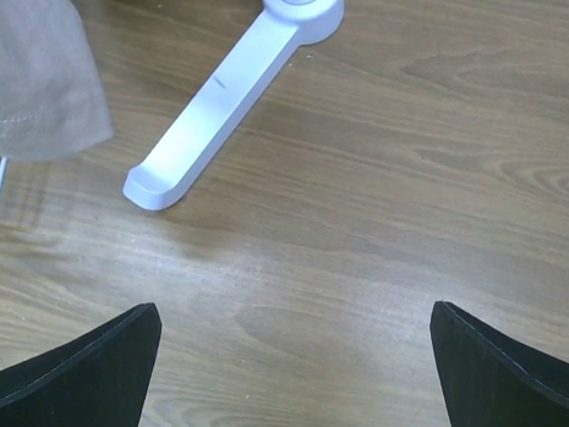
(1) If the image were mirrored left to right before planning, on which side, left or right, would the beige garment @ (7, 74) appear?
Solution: Right.
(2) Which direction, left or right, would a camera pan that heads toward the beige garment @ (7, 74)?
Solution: Left.
